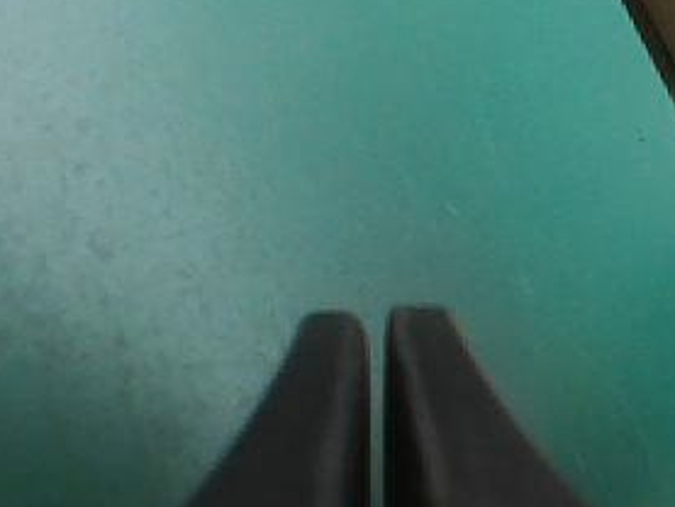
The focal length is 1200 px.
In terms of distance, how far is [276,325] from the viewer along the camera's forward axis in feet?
1.355

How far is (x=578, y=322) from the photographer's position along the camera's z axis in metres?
0.602

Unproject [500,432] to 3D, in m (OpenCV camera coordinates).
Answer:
(0.012, 0.013, 0.093)

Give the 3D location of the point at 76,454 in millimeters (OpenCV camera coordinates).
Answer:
(-67, 51, 326)

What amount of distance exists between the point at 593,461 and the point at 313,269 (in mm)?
185

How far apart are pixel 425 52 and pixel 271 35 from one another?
0.130 metres

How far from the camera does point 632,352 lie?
2.095ft

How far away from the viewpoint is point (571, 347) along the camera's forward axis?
58.3 cm

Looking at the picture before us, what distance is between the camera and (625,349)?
631 mm

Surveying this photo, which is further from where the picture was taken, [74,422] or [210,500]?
[74,422]

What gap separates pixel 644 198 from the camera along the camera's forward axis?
29.86 inches

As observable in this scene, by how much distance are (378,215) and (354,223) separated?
19 millimetres

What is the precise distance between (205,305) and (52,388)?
0.071 meters

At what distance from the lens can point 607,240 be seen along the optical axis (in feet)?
2.231

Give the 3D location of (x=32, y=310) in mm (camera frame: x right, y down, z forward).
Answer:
(-82, 15, 332)

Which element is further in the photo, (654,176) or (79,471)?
(654,176)

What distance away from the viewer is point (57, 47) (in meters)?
0.379

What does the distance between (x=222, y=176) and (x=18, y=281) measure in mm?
105

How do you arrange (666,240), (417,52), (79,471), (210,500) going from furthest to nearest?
(666,240), (417,52), (79,471), (210,500)

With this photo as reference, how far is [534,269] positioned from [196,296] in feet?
0.801

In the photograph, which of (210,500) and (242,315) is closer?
(210,500)

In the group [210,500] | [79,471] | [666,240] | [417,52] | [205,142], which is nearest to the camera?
[210,500]

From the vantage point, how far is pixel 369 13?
1.837 ft
